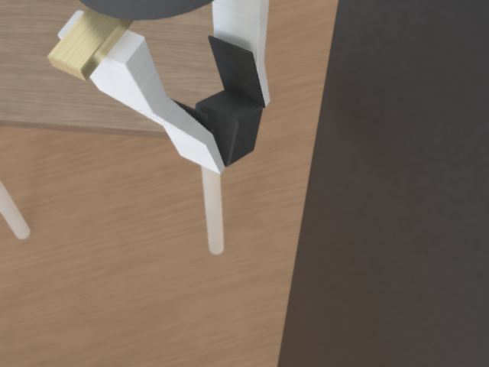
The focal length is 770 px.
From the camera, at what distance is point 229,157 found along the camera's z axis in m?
0.35

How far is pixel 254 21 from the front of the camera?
321 millimetres

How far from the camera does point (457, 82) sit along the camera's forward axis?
20.5cm

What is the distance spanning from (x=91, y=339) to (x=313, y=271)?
3.327 ft

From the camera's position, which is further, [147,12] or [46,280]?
[46,280]

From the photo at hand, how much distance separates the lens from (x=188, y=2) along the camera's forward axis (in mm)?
236

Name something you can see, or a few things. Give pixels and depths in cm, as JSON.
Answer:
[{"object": "block", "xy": [232, 123], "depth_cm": 34.4}]

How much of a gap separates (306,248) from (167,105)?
20.8cm

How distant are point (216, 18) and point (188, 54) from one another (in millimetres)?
805

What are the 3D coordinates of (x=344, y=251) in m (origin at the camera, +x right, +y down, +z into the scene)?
(0.049, 0.034, 0.376)

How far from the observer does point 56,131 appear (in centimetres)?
160.1

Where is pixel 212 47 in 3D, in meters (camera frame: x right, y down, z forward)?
(-0.014, -0.061, 0.341)

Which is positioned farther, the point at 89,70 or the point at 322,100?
the point at 322,100

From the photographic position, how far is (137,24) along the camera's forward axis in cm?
115.1

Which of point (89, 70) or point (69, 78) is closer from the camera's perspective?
point (89, 70)

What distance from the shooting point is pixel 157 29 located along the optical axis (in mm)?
1147

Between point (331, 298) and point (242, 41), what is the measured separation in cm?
16.9

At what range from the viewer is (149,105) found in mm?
270
